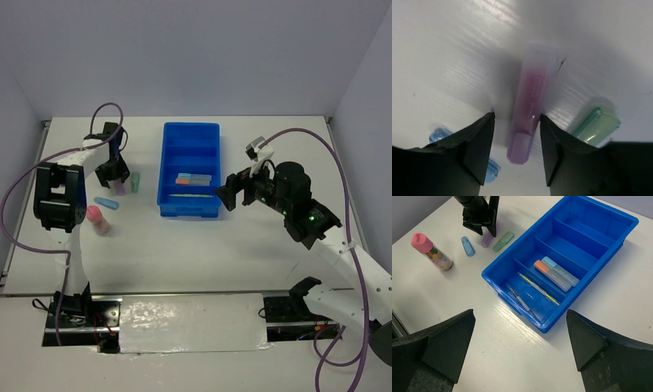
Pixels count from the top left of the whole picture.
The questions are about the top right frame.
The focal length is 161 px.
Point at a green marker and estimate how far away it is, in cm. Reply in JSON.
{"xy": [596, 126], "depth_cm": 14.0}
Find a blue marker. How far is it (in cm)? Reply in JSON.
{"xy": [437, 134], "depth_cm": 15.9}
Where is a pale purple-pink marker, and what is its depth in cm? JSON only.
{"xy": [532, 98], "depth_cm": 13.2}
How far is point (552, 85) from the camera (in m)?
0.135
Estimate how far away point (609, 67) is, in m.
0.125
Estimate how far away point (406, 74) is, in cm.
13.8
